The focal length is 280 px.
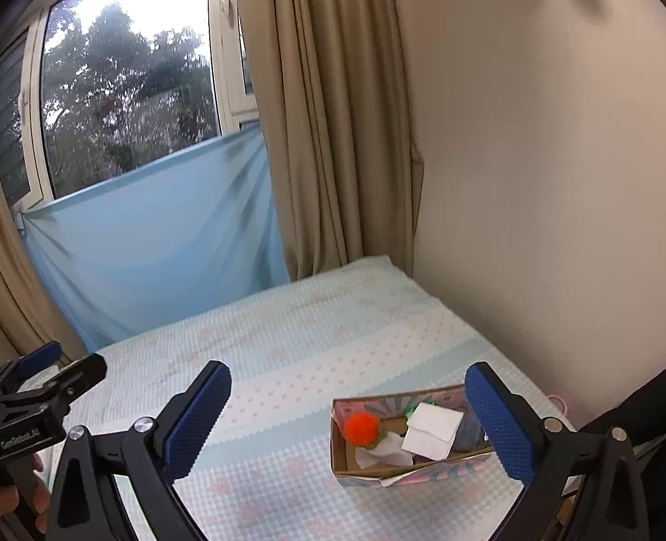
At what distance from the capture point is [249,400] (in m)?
0.646

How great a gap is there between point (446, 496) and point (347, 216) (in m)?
0.953

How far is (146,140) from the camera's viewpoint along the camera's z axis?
764 mm

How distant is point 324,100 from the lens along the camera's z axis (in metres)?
0.723

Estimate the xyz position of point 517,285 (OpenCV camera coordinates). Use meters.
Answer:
(0.542, 0.038, 0.692)

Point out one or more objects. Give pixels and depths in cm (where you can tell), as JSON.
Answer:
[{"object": "bed", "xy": [272, 366], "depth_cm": 73.2}, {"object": "folded white cloth", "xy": [432, 430], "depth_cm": 43.4}, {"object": "open cardboard box", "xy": [391, 468]}, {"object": "orange pom-pom", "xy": [362, 429], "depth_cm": 46.1}]

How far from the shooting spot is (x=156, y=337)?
2.748 ft

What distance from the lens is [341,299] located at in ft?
3.035

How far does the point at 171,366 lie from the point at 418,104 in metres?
1.204

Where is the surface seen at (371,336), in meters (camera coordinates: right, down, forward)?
(0.112, 0.191, 0.786)

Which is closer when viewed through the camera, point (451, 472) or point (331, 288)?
point (451, 472)

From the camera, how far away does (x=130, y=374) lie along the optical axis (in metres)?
0.710

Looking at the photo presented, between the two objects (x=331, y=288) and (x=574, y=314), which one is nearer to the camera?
(x=574, y=314)

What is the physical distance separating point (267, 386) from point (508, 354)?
0.765 m

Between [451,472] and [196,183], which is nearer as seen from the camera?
[451,472]

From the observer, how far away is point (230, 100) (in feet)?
2.607

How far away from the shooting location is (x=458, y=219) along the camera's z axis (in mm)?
868

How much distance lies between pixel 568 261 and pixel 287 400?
0.786m
